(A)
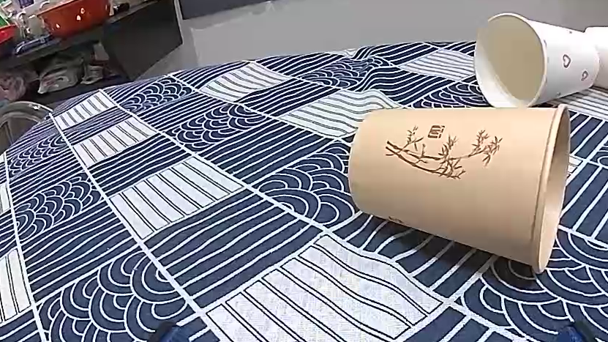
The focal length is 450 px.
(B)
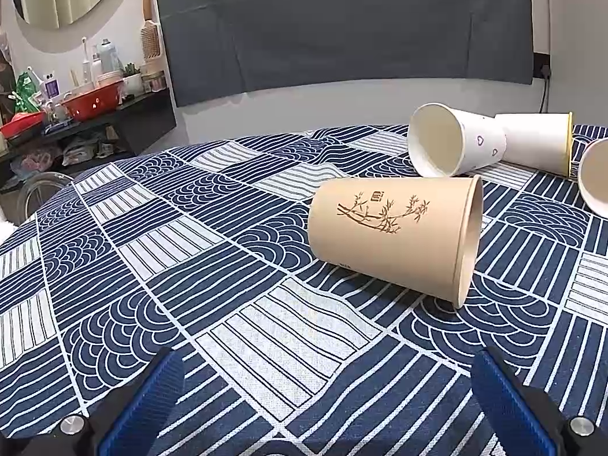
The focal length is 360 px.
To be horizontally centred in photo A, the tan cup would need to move left.
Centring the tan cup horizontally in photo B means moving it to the left.
